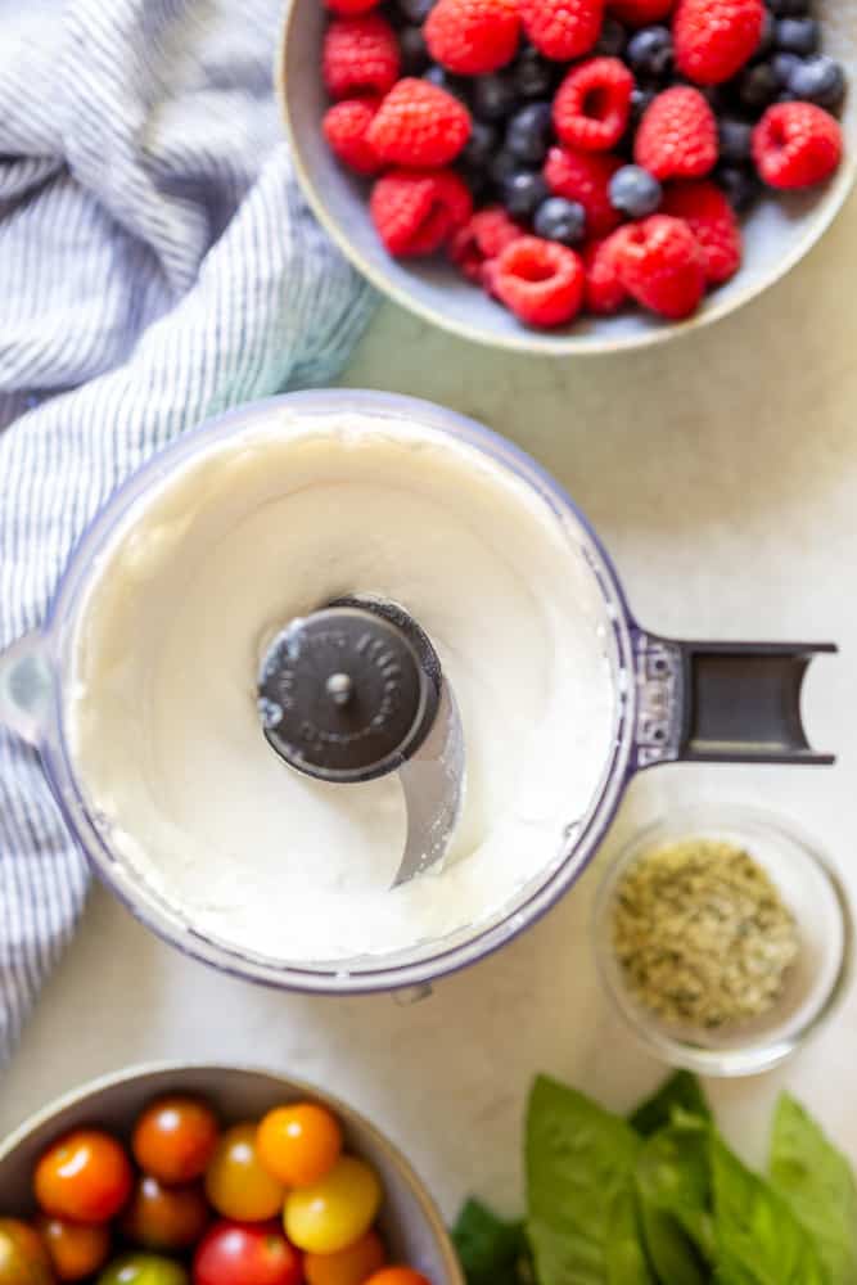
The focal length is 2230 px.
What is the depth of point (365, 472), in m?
0.505
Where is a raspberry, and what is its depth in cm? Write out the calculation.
Location: (419, 210)
Edge pixels: (374, 222), (469, 194)
Span in pixels = √((469 − 374)² + (222 − 194)²) = 99 px
Physical span ≈ 2.5 cm
Distance = focal length × physical span / span in pixels = 2230 × 2.5 / 99 = 56.3 cm
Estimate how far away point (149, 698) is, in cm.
50.6
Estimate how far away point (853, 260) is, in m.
0.589
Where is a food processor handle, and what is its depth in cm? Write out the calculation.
Location: (721, 702)
Edge pixels: (636, 699), (798, 702)
Span in pixels = √((798 − 636)² + (702 − 699)²) = 162 px
Physical span ≈ 3.6 cm
Distance = focal length × physical span / span in pixels = 2230 × 3.6 / 162 = 49.6 cm
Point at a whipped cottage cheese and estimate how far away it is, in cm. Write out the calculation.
Location: (283, 571)
Edge pixels: (144, 879), (526, 486)
Span in pixels = √((526 − 144)² + (879 − 486)²) = 548 px
Physical span ≈ 12.4 cm
Distance = focal length × physical span / span in pixels = 2230 × 12.4 / 548 = 50.5 cm
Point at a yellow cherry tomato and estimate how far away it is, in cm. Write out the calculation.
Location: (333, 1208)
Edge pixels: (293, 1244), (374, 1172)
Span in pixels = √((374 − 293)² + (1244 − 1172)²) = 108 px
Physical span ≈ 2.7 cm
Distance = focal length × physical span / span in pixels = 2230 × 2.7 / 108 = 55.8 cm
